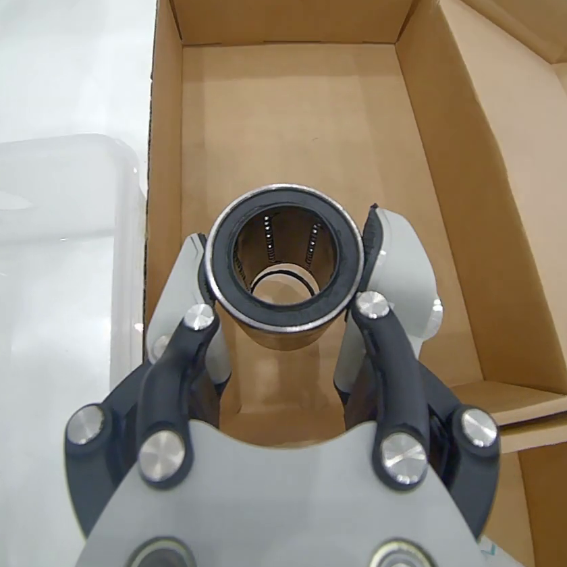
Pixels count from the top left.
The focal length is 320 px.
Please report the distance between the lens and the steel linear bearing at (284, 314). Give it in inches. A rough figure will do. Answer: 4 in
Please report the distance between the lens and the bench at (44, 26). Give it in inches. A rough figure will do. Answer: 12 in
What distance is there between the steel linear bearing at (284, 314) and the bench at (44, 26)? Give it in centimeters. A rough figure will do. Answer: 38 cm
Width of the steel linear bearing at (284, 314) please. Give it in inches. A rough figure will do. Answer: 2 in
